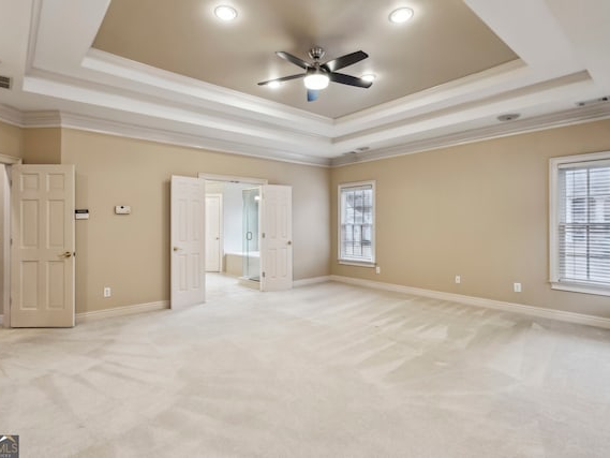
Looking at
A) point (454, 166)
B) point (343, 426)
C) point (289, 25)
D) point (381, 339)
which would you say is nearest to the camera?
point (343, 426)

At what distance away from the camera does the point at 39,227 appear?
4095 mm

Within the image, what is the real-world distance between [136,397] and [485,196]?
5.20 m

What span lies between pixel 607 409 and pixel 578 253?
2672mm

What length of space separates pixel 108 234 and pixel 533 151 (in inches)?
237

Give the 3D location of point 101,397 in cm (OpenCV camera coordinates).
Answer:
(-154, 127, 249)

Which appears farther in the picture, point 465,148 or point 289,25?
point 465,148

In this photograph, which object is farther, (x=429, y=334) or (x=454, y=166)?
(x=454, y=166)

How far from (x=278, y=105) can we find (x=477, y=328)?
3985 mm

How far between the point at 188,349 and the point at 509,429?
2.82 m

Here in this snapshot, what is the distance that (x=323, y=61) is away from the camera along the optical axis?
11.9 ft

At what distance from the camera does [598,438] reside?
6.99 ft

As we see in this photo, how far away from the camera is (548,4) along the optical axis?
232cm

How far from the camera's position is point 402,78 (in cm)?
411

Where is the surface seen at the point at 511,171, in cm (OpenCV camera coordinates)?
(299, -84, 499)

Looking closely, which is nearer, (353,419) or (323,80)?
(353,419)

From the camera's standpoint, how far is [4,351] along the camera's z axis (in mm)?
3335

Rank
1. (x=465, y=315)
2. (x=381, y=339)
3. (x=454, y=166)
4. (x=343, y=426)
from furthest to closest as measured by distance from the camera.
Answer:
(x=454, y=166) > (x=465, y=315) > (x=381, y=339) > (x=343, y=426)

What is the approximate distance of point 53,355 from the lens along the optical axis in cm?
325

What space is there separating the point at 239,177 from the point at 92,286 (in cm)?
287

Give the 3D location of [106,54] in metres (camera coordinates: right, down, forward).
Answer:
(-2.00, -1.76, 3.32)

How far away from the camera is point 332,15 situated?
282cm

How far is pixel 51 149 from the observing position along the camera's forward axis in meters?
4.21
